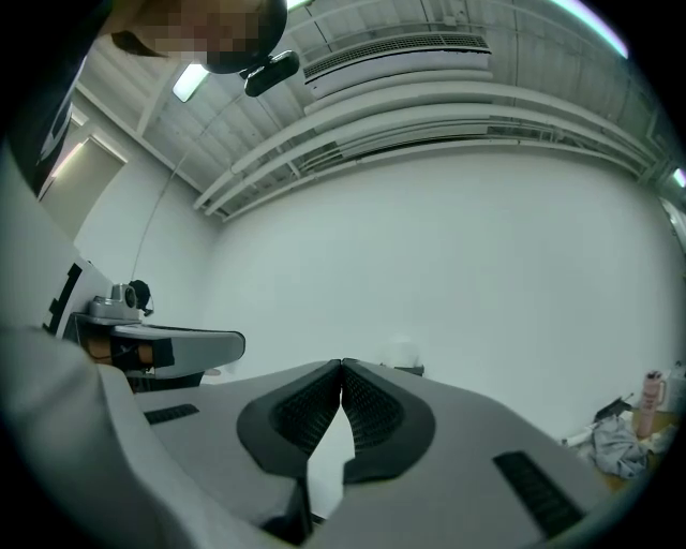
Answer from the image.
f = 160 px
(1) Can you tell if the surface at (x=358, y=179) is closer to the camera than the surface at (x=324, y=258)? Write 1 for yes and 0 for no.
Solution: 0
(2) State how much farther from the camera the surface at (x=272, y=201) is than the surface at (x=446, y=290). Measure in centimetres.
Solution: 92.2 cm.
(3) The surface at (x=229, y=183) closer than 300 cm to the lens? Write 1 for yes and 0 for no.
Solution: 1
(4) Of the surface at (x=313, y=132) and the surface at (x=226, y=211), which lies nearer to the camera?
Solution: The surface at (x=313, y=132).
(5) Estimate the true distance between the surface at (x=313, y=132) and the surface at (x=272, y=201). Measure in centimetres.
Solution: 80.5 cm.
